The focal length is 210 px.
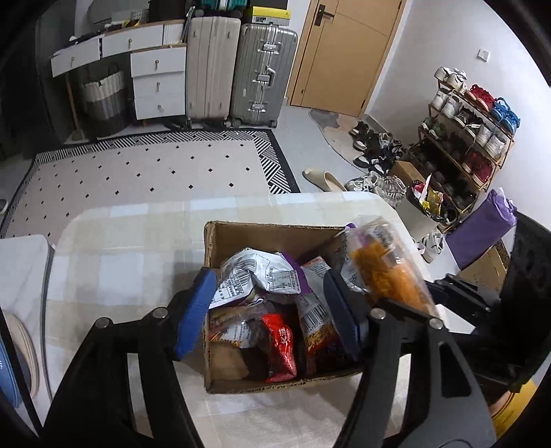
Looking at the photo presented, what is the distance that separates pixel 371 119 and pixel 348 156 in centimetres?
111.9

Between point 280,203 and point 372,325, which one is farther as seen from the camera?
point 280,203

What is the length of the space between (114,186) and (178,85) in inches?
31.34

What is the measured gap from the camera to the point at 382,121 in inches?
83.91

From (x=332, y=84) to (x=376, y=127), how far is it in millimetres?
748

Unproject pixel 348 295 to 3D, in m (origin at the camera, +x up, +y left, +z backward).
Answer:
(-0.036, -0.036, -0.090)

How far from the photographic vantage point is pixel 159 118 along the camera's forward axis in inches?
55.69

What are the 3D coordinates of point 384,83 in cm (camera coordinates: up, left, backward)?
(162.5, -137.7, -193.1)

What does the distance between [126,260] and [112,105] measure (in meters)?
1.50

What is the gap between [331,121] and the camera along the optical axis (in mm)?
2082

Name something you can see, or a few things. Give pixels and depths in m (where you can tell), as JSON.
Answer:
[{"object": "silver-and-purple packet", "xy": [262, 272]}, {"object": "shoe rack", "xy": [471, 141]}, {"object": "patterned rug", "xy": [148, 176], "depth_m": 1.100}, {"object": "cardboard box", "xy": [262, 234]}, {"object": "table", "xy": [121, 262], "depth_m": 0.266}]

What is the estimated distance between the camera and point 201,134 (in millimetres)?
1446

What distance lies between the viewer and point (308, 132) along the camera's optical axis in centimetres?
179.8

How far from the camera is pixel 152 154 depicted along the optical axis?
121.3 centimetres

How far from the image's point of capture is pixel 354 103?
7.236 ft

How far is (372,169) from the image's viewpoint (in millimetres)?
1585

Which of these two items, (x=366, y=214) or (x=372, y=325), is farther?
(x=366, y=214)

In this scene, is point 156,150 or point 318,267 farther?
point 156,150
